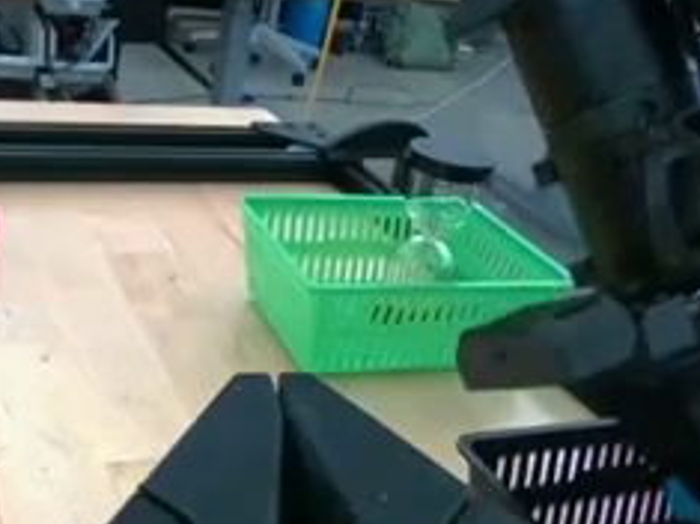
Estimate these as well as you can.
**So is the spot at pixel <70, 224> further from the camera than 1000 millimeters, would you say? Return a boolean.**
False

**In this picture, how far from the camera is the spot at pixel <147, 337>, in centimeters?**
Approx. 49 centimeters.

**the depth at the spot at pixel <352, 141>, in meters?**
Approx. 0.75 meters.

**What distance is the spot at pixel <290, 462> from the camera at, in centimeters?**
Approx. 9 centimeters.

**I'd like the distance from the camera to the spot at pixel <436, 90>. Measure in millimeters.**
Approx. 4422 millimeters.

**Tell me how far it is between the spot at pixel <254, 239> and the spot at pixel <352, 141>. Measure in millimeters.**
Approx. 243 millimeters.

